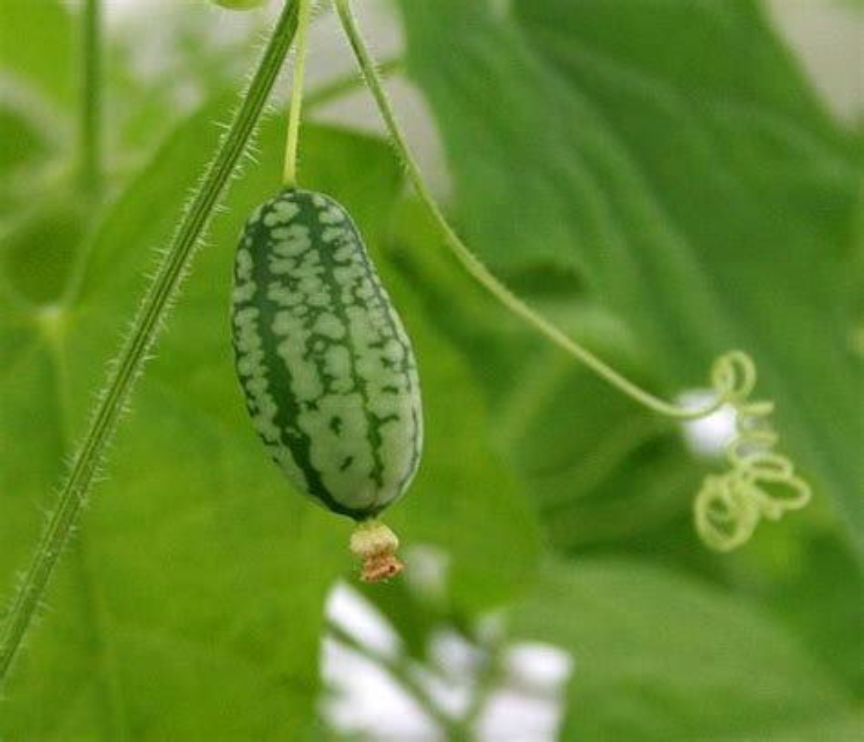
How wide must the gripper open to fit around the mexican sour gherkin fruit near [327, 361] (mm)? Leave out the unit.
12

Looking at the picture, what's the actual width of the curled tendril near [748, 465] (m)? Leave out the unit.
0.008

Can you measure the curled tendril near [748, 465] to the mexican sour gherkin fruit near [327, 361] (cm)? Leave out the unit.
6.7

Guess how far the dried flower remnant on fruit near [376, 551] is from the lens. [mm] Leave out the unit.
199

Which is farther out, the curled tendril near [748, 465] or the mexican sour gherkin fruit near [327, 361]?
curled tendril

